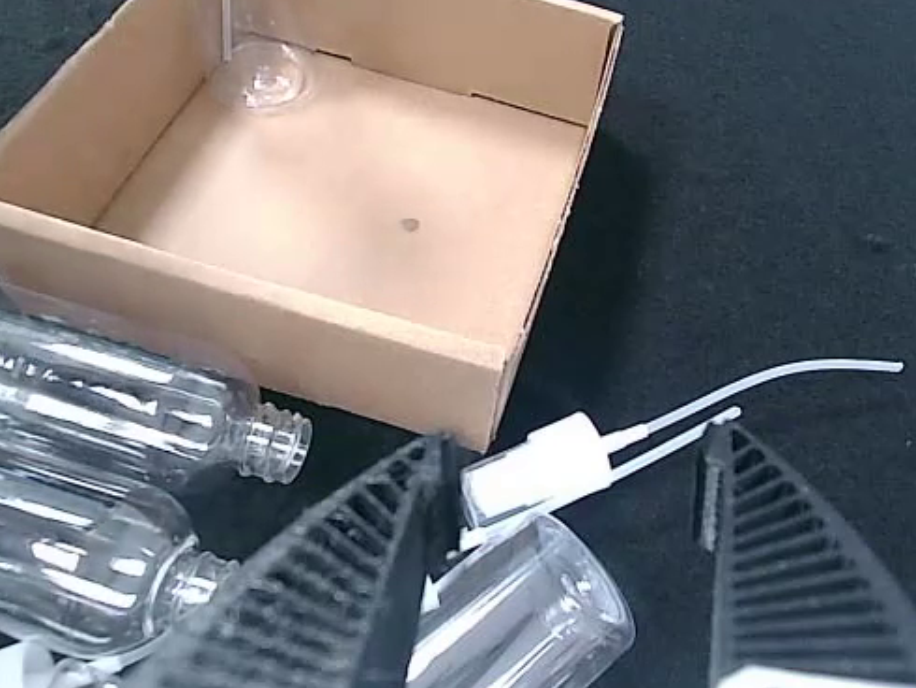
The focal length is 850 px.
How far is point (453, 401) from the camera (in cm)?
22.6
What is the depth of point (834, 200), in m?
0.313
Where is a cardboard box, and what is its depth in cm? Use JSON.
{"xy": [357, 240], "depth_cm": 28.3}
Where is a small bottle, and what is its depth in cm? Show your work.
Pixel: (79, 567)
Endpoints: (58, 651), (89, 480)
Apparent size = √((89 − 58)² + (651 − 480)²) = 174 px
True size ≈ 4.1 cm
Distance = focal length × true size ÷ apparent size = 850 × 4.1 ÷ 174 = 20.0 cm
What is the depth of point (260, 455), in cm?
22.4
